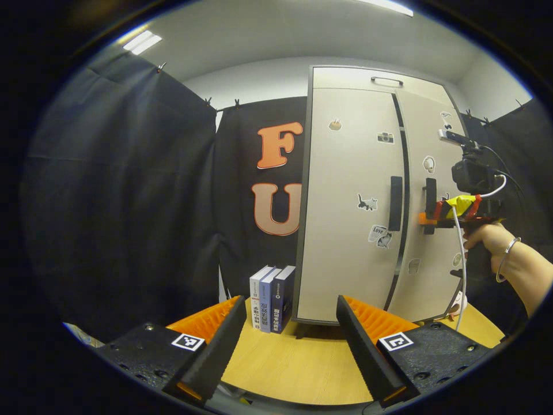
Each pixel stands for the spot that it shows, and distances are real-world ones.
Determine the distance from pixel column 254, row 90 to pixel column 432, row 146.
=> 128.1 cm
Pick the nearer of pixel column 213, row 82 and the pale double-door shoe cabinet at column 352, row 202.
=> The pale double-door shoe cabinet at column 352, row 202
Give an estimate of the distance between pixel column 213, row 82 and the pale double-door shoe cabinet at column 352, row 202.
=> 167.6 cm
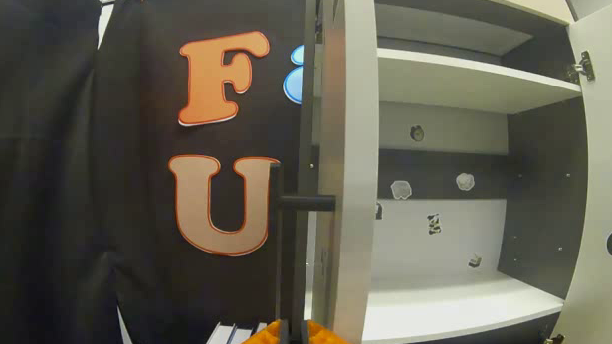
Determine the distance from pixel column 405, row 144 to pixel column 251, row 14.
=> 27.8 cm
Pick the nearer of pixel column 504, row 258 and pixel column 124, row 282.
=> Pixel column 504, row 258
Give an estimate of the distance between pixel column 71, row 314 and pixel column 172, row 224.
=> 22.7 cm
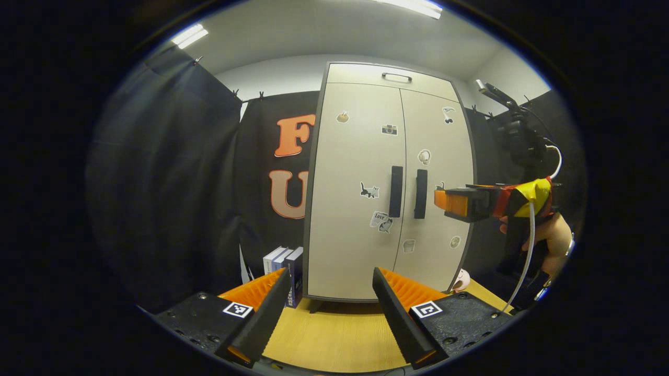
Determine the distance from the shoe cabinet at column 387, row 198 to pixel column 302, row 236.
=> 72.8 cm
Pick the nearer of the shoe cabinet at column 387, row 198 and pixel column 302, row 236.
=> The shoe cabinet at column 387, row 198
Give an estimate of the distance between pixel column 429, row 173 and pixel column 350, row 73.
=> 47.9 cm
